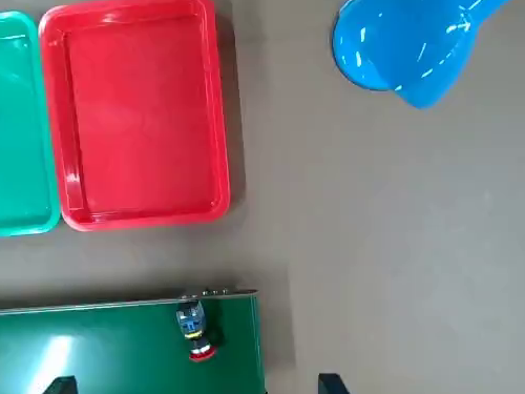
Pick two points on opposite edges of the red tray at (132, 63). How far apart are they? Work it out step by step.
Physical span ≈ 26.2 cm
Opposite edges: (50, 122), (222, 101)
Span in pixels = √((222 - 50)² + (122 - 101)²) = 173 px
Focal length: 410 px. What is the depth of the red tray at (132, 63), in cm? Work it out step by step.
Distance from the camera = focal length × physical span / span in pixels = 410 × 26.2 / 173 = 62.1 cm
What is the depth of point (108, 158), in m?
0.637
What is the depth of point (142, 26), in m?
0.607
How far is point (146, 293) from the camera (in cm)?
65.9
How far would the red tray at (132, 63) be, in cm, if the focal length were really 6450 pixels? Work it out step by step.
Distance from the camera = focal length × physical span / span in pixels = 6450 × 26.2 / 173 = 976.8 cm
